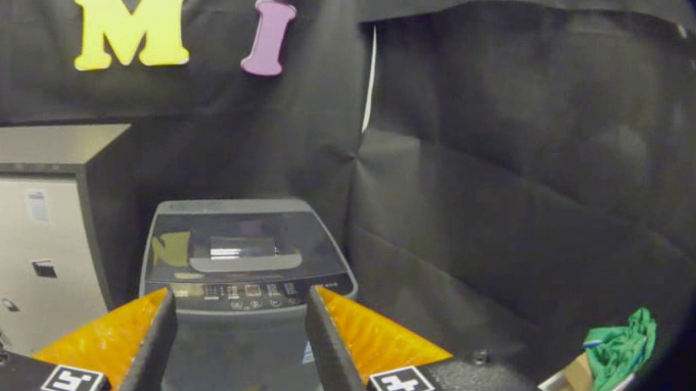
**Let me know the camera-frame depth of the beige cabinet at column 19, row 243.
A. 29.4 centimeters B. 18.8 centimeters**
A

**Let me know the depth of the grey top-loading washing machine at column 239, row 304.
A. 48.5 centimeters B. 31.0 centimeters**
A

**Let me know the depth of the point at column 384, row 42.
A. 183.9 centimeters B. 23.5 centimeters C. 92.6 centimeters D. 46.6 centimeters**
C

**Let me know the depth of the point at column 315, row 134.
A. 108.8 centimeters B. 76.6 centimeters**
A

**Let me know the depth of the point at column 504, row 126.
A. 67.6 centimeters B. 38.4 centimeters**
A

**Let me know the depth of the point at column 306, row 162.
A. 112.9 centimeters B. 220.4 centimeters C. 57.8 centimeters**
A

